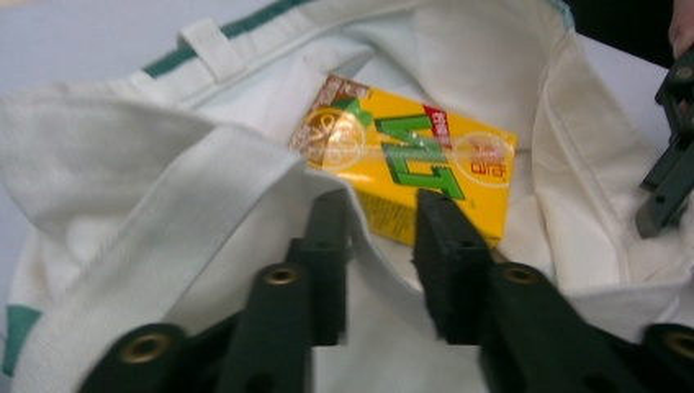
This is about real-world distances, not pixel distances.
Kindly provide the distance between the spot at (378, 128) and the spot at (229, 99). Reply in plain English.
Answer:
The estimated distance from the spot at (229, 99) to the spot at (378, 128) is 9.4 cm.
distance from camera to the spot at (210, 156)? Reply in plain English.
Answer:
Looking through the camera, the spot at (210, 156) is about 9.3 cm away.
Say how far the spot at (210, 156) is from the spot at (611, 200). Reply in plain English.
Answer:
The real-world distance between the spot at (210, 156) and the spot at (611, 200) is approximately 21.5 cm.
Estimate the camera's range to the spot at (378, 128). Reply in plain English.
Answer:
The depth at the spot at (378, 128) is 17.8 cm.
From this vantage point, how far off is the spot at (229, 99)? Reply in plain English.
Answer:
The camera sees the spot at (229, 99) at a depth of 20.9 cm.
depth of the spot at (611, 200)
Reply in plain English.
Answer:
The distance between the camera and the spot at (611, 200) comes out to 20.0 cm.
